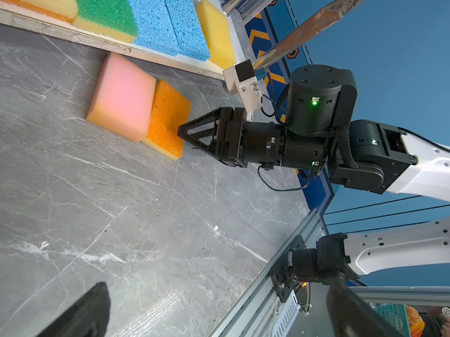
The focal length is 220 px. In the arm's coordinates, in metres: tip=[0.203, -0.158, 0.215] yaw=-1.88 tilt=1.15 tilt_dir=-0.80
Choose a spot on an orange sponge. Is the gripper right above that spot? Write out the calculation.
Orange sponge: at (171, 106)
Going straight down, the gripper lands at: (63, 294)
Offset right in the image ≈ 0.080 m
Offset up in the image ≈ 0.258 m
Image right, in the arm's axes = (cos(yaw), sin(yaw)) = (cos(-1.88), sin(-1.88)) = (-0.304, -0.953)
Image up, in the arm's axes = (-sin(yaw), cos(yaw)) = (0.953, -0.304)
Move = offset right × image right + offset up × image up = 0.080 × (-0.304, -0.953) + 0.258 × (0.953, -0.304) = (0.222, -0.155) m
Target = tip + move = (0.203, -0.158) + (0.222, -0.155) = (0.425, -0.313) m
Length of the move = √(0.222² + (-0.155)²) = 0.271 m
Lined up (within 0.02 m)? 0.271 ≥ 0.02, so no
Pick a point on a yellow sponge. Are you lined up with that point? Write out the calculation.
Yellow sponge: at (213, 20)
Going straight down, the gripper lands at: (63, 294)
Offset right in the image ≈ 0.103 m
Offset up in the image ≈ 0.422 m
Image right, in the arm's axes = (cos(yaw), sin(yaw)) = (cos(-1.88), sin(-1.88)) = (-0.304, -0.953)
Image up, in the arm's axes = (-sin(yaw), cos(yaw)) = (0.953, -0.304)
Move = offset right × image right + offset up × image up = 0.103 × (-0.304, -0.953) + 0.422 × (0.953, -0.304) = (0.371, -0.226) m
Target = tip + move = (0.203, -0.158) + (0.371, -0.226) = (0.574, -0.384) m
Length of the move = √(0.371² + (-0.226)²) = 0.434 m
Lined up (within 0.02 m)? 0.434 ≥ 0.02, so no
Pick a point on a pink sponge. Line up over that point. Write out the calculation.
Pink sponge: at (120, 110)
Going straight down, the gripper lands at: (63, 294)
Offset right in the image ≈ 0.002 m
Offset up in the image ≈ 0.196 m
Image right, in the arm's axes = (cos(yaw), sin(yaw)) = (cos(-1.88), sin(-1.88)) = (-0.304, -0.953)
Image up, in the arm's axes = (-sin(yaw), cos(yaw)) = (0.953, -0.304)
Move = offset right × image right + offset up × image up = 0.002 × (-0.304, -0.953) + 0.196 × (0.953, -0.304) = (0.186, -0.061) m
Target = tip + move = (0.203, -0.158) + (0.186, -0.061) = (0.389, -0.219) m
Length of the move = √(0.186² + (-0.061)²) = 0.196 m
Lined up to begin with (within 0.02 m)? 0.196 ≥ 0.02, so no
